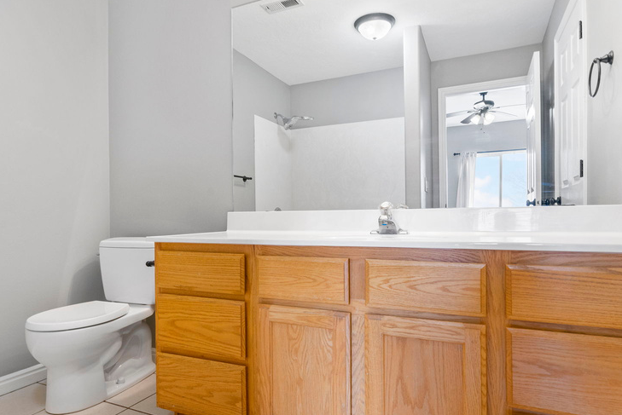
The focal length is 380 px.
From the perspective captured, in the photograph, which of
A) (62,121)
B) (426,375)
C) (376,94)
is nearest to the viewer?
(426,375)

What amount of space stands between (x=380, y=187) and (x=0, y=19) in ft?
6.81

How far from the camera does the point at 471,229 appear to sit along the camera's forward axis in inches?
60.6

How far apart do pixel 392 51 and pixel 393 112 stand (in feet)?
0.86

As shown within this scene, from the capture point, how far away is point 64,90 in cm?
220

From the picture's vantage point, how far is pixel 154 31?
90.5 inches

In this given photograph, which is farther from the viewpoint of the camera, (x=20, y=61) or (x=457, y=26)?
(x=20, y=61)

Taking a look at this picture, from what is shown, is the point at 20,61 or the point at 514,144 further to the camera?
the point at 20,61

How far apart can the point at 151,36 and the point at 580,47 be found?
7.20ft

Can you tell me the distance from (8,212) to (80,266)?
1.66 feet

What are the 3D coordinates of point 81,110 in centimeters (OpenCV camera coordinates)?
(-139, -59, 229)

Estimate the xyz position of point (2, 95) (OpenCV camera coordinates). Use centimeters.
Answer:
(-156, -57, 192)

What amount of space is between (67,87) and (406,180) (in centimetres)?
201

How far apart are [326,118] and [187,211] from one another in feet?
3.23

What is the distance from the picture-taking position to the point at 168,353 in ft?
4.99

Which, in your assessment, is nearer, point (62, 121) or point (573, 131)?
point (573, 131)

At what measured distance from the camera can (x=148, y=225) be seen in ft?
7.59

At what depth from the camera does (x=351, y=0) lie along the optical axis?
1763 millimetres

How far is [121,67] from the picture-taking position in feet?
7.94

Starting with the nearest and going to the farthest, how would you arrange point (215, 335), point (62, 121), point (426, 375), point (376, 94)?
point (426, 375) → point (215, 335) → point (376, 94) → point (62, 121)

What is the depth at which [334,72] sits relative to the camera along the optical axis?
1.79 m

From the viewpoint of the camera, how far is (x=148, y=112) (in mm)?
2330

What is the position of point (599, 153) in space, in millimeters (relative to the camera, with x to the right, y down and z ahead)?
(1029, -191, 1386)
